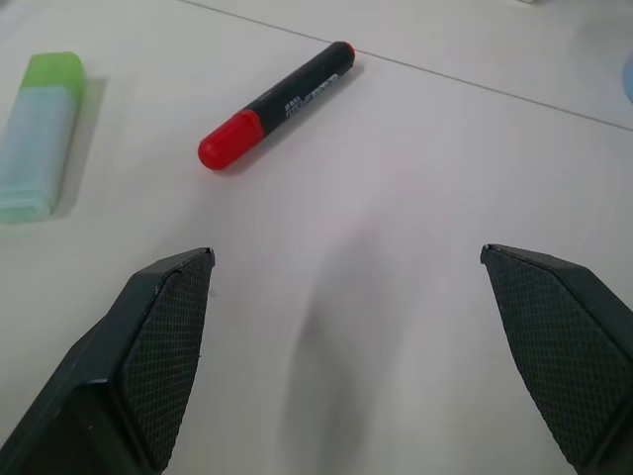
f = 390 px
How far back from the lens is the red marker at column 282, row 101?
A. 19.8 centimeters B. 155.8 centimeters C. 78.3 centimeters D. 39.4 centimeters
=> A
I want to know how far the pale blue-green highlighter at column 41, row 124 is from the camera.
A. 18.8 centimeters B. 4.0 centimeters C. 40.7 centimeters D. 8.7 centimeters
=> A
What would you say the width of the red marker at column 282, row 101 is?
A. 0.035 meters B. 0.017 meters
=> B
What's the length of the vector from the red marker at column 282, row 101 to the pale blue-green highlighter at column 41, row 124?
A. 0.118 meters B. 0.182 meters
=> A
